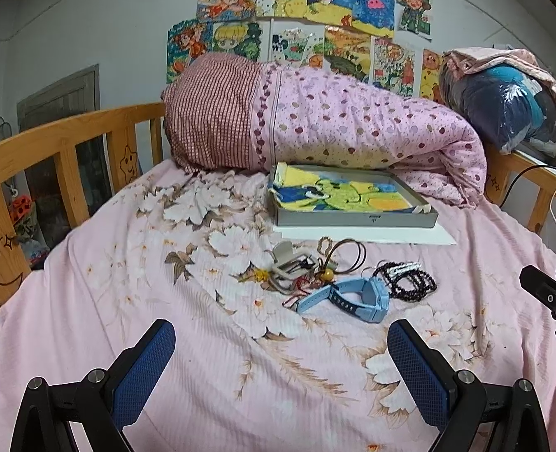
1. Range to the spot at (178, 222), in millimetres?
440 mm.
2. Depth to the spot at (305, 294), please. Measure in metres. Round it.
0.30 m.
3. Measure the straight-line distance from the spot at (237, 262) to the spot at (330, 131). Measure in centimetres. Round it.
41 cm.
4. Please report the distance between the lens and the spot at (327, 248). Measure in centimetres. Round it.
40 cm.
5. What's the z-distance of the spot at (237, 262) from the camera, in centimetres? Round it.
35 cm.
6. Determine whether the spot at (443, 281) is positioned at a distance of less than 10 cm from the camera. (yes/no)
No.
